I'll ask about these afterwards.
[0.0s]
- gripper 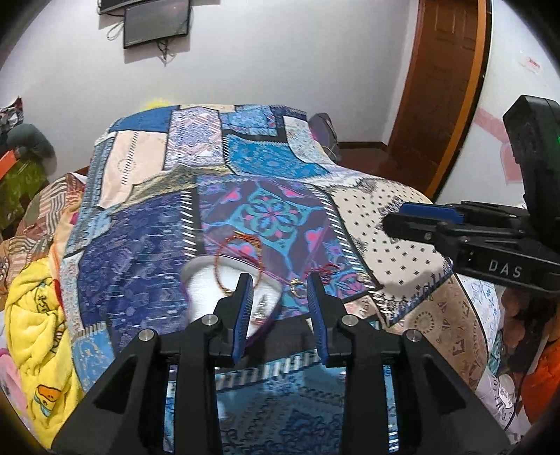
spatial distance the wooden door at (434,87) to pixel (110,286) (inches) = 88.7
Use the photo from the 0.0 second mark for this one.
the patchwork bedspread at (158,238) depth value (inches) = 9.3
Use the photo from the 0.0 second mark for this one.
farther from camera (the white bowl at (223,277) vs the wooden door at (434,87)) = wooden door
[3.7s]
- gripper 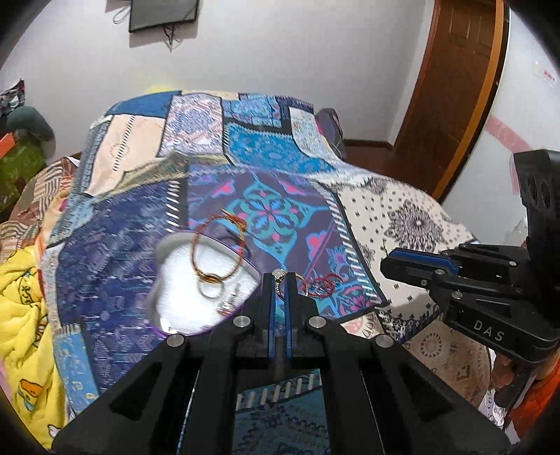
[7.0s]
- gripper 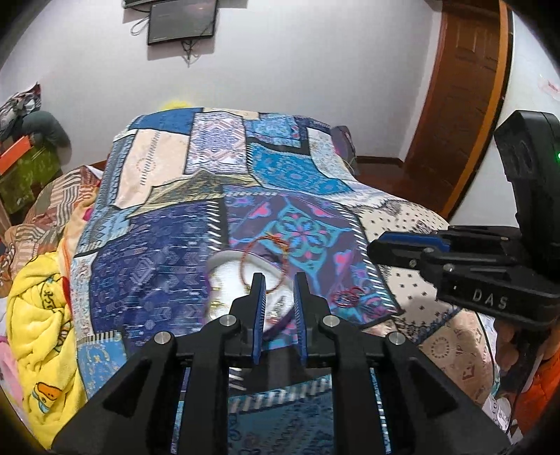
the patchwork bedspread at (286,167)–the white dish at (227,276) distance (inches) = 18.4
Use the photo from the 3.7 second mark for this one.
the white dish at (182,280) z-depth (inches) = 6.4
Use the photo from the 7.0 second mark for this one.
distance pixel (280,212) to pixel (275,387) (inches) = 8.7
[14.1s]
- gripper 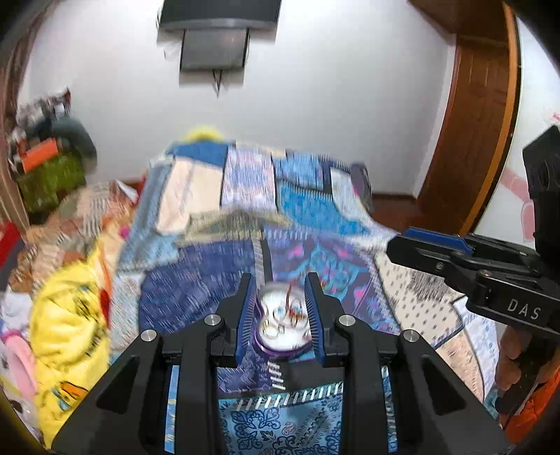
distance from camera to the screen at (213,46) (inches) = 34.8
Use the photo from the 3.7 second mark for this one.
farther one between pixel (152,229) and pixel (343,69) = pixel (343,69)
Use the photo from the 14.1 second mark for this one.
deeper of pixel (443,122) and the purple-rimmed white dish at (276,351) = pixel (443,122)
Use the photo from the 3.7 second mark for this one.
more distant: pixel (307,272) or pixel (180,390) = pixel (307,272)
